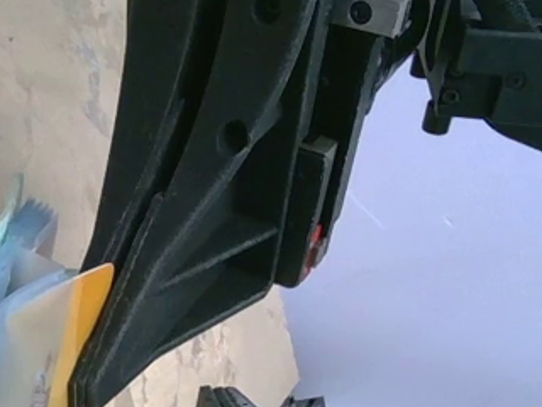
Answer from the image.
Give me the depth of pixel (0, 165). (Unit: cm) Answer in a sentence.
Pixel (0, 165) is at a depth of 30.7 cm.
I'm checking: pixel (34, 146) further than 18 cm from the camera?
Yes
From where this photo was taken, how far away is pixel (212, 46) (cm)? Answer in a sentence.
The camera sees pixel (212, 46) at a depth of 20.8 cm.
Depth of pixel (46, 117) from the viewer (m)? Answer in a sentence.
The z-distance from the camera to pixel (46, 117) is 0.360 m.
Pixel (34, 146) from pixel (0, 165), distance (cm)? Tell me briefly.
Straight-line distance, pixel (34, 146) to pixel (0, 165): 3.5 cm.
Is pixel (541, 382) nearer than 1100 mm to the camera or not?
Yes
